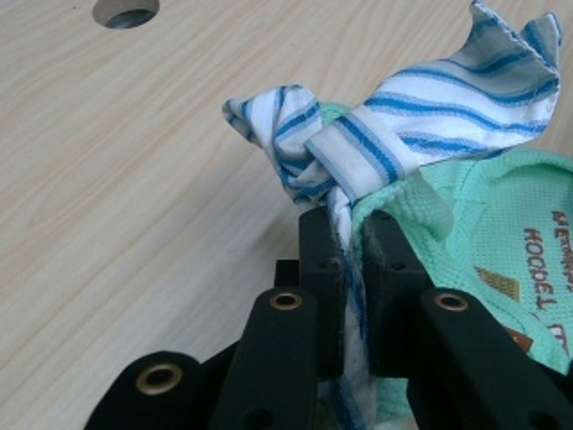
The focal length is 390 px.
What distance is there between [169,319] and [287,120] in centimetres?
12.4

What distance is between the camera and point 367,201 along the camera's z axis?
10.0cm

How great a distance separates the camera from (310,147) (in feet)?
0.331

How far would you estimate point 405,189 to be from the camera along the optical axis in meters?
0.106

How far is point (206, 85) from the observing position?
26.3cm

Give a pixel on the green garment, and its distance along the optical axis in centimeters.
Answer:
(539, 242), 20.5 centimeters

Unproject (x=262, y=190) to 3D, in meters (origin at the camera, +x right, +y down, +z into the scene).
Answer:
(-0.013, -0.014, 0.224)

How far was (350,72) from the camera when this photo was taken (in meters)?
0.267

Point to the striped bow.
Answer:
(432, 115)

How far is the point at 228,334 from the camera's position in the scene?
0.187 m

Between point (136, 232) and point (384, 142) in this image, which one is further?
point (136, 232)

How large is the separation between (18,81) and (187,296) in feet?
0.644

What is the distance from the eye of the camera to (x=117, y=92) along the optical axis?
26.1 centimetres

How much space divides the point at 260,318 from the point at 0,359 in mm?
180

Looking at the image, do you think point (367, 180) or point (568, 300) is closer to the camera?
point (367, 180)

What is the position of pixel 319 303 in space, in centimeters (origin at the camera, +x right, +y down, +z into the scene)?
(0.7, 1.8, 7.8)

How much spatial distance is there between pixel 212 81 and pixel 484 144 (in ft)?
0.665

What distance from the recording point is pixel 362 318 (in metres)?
0.087

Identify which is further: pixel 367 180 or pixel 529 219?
pixel 529 219
